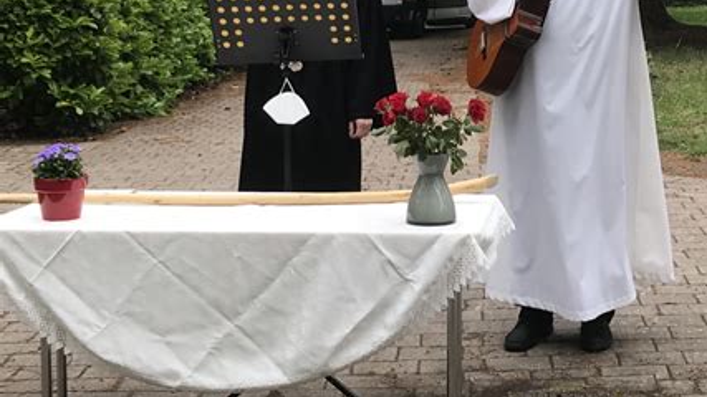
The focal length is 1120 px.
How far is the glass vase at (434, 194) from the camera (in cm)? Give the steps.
Edge pixels: (431, 154), (431, 225)
Actual size: about 21.9 cm
Size in pixels = 225 - 154 = 71 px
Distance = focal length * actual size / size in pixels = 1120 * 21.9 / 71 = 345.5 cm
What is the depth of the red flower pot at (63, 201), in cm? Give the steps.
Edge pixels: (34, 184), (86, 184)
Actual size: about 16.5 cm
Size in pixels = 86 - 34 = 52 px
Distance = focal length * actual size / size in pixels = 1120 * 16.5 / 52 = 355.4 cm
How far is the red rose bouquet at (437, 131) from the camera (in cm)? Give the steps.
Edge pixels: (374, 129), (483, 129)
Actual size: about 35.1 cm
Size in pixels = 483 - 374 = 109 px
Distance = focal length * actual size / size in pixels = 1120 * 35.1 / 109 = 360.7 cm
